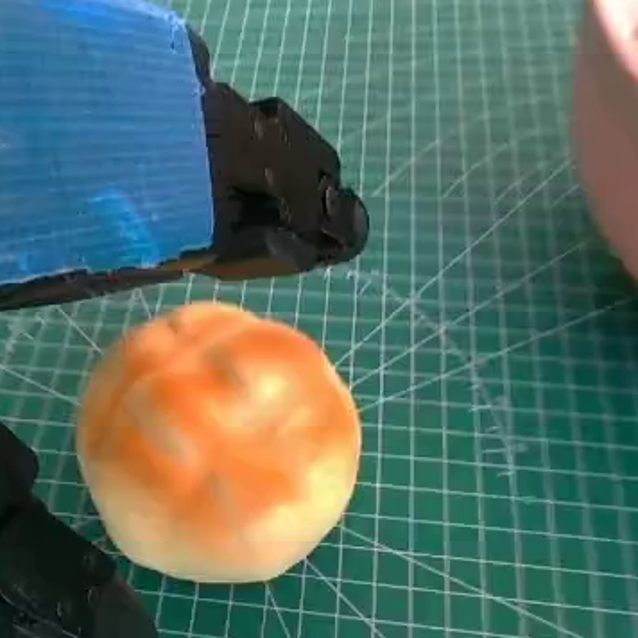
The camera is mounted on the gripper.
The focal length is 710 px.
Query: Give your best guess for how wide the round bread roll at (x=217, y=422) is. Reply in plain English.
Result: Around 3 inches, I'd say.
Query: Estimate how far from the lens the round bread roll at (x=217, y=422) is. Reply in plain English.
Result: Looks like 6 inches.
